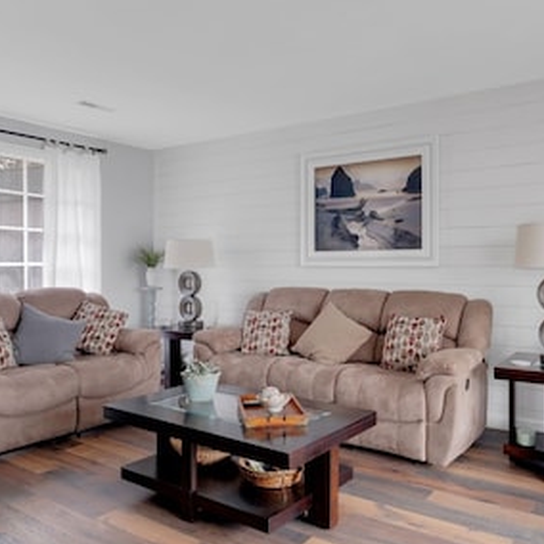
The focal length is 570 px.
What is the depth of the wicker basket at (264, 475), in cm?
272.1
